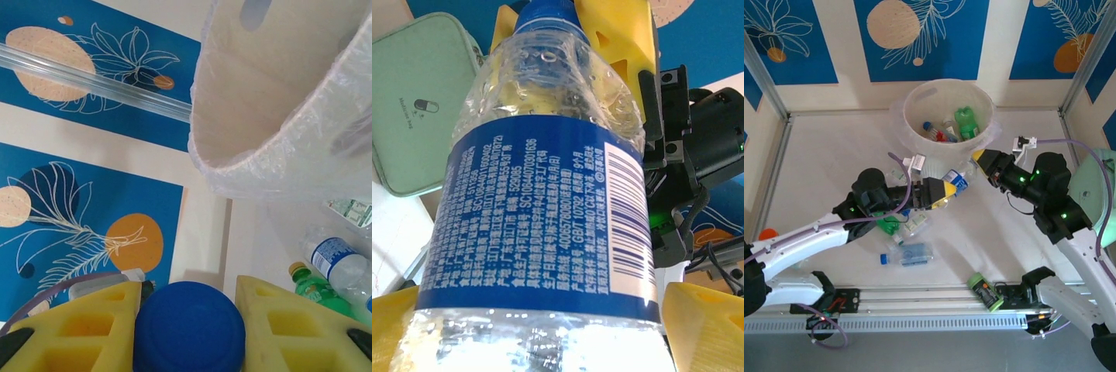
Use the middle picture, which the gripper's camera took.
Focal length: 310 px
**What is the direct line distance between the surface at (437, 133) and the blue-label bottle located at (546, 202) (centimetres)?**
46.7 centimeters

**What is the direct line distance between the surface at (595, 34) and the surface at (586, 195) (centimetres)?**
6.9 centimeters

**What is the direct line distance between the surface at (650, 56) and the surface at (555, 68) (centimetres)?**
5.2 centimeters

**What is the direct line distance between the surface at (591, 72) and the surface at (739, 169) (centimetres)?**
21.5 centimeters

